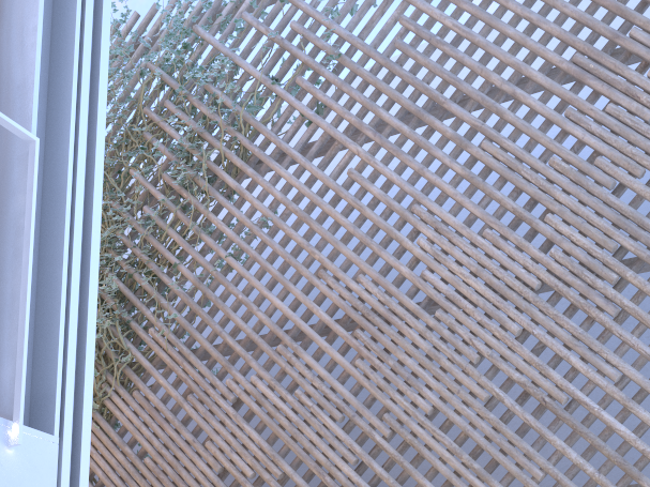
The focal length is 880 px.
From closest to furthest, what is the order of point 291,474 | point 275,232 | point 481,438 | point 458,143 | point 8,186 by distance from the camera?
point 8,186 → point 481,438 → point 291,474 → point 458,143 → point 275,232

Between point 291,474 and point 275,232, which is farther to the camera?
point 275,232

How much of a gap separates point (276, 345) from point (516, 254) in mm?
1075

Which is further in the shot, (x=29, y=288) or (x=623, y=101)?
(x=623, y=101)

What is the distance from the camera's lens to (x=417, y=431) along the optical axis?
3.14 meters

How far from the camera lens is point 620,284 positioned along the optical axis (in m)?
3.11

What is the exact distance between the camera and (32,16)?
188cm

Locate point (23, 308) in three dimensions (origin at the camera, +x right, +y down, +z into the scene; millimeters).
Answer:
(-500, 108, 1571)

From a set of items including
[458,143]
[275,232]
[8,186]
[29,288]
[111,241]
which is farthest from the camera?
[111,241]

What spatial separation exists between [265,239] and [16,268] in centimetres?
223

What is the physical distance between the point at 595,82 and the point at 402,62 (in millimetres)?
840

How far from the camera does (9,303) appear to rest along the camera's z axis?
162 centimetres

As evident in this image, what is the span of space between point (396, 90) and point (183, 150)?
37.9 inches

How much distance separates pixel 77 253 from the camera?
5.73 feet

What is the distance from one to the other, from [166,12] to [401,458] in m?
2.54

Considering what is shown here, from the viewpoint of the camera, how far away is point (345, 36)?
4.09 metres

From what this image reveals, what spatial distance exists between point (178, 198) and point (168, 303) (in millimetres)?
526

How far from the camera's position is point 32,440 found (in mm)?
1509

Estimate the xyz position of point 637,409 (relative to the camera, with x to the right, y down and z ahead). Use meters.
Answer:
(0.99, 0.48, 2.81)

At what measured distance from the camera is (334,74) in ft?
13.3

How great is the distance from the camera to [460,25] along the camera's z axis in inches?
151

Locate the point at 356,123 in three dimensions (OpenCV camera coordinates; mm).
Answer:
(125, -418, 3878)

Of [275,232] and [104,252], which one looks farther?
[104,252]
